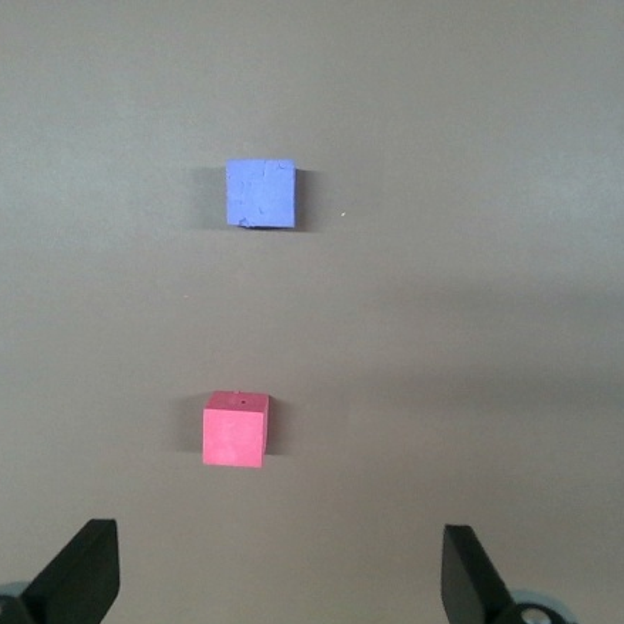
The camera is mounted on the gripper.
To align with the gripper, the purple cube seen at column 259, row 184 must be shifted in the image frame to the right.
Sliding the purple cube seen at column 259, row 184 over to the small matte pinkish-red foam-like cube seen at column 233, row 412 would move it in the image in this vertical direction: down.
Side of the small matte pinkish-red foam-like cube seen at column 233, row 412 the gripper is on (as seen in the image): right
